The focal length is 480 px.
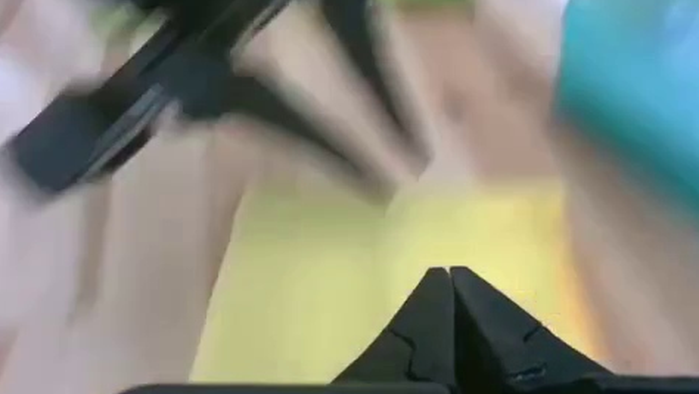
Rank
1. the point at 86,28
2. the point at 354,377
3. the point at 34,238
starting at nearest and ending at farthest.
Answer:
the point at 354,377
the point at 34,238
the point at 86,28

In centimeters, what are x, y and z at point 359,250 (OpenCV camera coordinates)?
(0.5, 2.4, 21.6)

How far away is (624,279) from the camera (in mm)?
201

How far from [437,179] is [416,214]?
26 mm

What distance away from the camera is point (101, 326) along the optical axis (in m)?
0.197

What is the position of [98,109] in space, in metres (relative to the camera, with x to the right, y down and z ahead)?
(-0.075, -0.026, 0.151)

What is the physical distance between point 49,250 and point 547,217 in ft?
0.742

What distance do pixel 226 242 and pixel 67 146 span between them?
0.280 feet

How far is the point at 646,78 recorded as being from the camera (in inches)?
9.16

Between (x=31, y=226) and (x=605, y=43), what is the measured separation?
0.298m

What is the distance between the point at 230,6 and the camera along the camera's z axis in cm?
14.9

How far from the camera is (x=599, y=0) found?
267 mm

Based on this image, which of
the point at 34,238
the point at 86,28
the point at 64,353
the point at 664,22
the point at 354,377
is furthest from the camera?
the point at 86,28

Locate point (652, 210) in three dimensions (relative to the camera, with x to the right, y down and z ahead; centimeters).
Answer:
(15.1, 0.7, 22.5)

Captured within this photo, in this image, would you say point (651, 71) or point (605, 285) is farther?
point (651, 71)

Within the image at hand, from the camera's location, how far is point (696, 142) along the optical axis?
20.1 cm

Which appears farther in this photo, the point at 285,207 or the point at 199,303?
the point at 285,207

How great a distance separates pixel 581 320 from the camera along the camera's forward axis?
189 millimetres

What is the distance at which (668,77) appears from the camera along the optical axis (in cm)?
23.3

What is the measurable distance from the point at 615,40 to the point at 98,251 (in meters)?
0.279

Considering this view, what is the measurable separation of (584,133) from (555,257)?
87 mm

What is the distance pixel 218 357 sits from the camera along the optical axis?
0.612 feet

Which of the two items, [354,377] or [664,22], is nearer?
[354,377]
